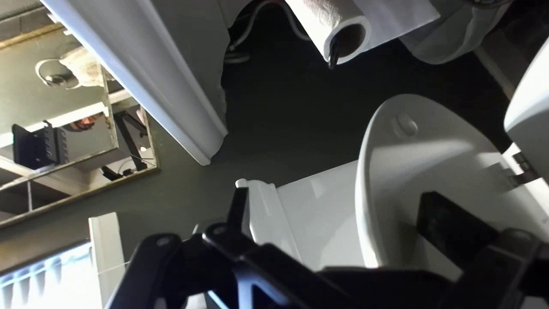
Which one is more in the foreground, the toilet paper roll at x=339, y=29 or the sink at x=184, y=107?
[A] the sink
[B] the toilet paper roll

[B]

